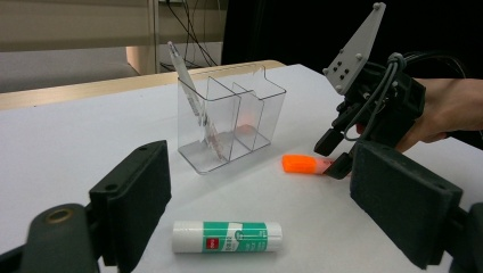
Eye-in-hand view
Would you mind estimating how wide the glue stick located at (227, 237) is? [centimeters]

About 2.5 centimeters

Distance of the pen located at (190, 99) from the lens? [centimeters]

About 26.2 centimeters

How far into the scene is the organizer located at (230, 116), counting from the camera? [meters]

About 0.269 meters

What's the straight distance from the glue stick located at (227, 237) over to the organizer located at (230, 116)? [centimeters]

About 12.3 centimeters

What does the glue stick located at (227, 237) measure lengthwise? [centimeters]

About 9.5 centimeters

